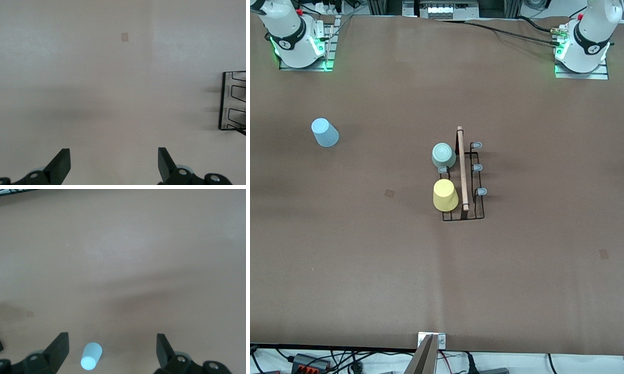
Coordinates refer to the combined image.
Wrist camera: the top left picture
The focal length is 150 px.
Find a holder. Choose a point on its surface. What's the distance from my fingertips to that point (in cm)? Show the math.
Where the fingertips would meet: at (114, 150), depth ~ 16.4 cm
Holder: at (232, 100), depth ~ 56.1 cm
Forward = object depth - fingertip depth = 56.1 - 16.4 = 39.7 cm
Right of the fingertips ~ 42.1 cm
Down from the fingertips ~ -3.7 cm
Total distance = sqrt(forward**2 + right**2 + down**2) = sqrt(39.7**2 + 42.1**2 + (-3.7)**2) = 58.0 cm
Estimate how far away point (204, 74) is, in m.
0.54
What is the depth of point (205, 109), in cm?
56.8
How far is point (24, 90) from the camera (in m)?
0.55
